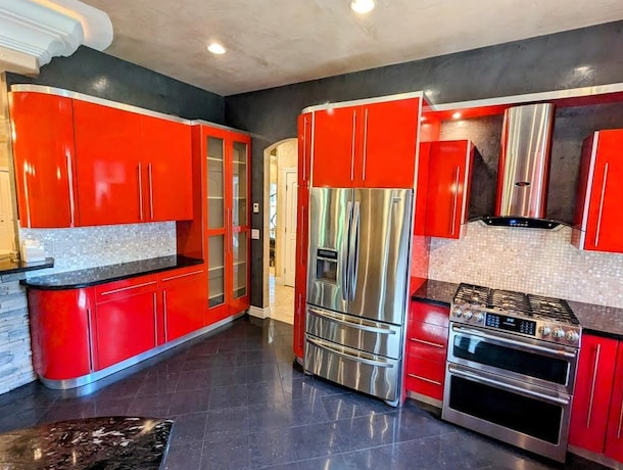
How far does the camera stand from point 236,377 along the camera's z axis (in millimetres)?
3005

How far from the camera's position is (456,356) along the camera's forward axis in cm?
239

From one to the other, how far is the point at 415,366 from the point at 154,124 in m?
3.38

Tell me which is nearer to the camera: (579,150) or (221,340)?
(579,150)

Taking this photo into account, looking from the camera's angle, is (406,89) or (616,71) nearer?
(616,71)

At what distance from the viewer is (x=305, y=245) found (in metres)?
2.98

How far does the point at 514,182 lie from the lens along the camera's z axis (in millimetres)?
2383

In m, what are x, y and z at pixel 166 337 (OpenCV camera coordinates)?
(-1.51, 1.07, 3.38)

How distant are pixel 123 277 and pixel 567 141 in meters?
3.90

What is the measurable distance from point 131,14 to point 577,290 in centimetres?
401

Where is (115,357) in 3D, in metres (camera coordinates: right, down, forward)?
(-1.79, 1.12, 2.97)

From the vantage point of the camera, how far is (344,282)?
274cm

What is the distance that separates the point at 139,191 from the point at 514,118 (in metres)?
3.38

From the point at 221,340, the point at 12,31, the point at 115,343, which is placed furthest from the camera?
the point at 221,340

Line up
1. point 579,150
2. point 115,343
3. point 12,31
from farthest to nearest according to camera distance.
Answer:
point 115,343 > point 579,150 > point 12,31

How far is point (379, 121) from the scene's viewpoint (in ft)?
8.23

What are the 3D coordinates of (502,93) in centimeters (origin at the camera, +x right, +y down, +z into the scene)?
(162, -120, 264)

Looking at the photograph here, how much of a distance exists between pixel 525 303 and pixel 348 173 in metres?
1.70

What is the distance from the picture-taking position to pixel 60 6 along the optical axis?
221 centimetres

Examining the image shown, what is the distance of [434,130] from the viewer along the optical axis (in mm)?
2735

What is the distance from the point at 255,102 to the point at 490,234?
3.17m

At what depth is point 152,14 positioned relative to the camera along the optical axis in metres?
2.35
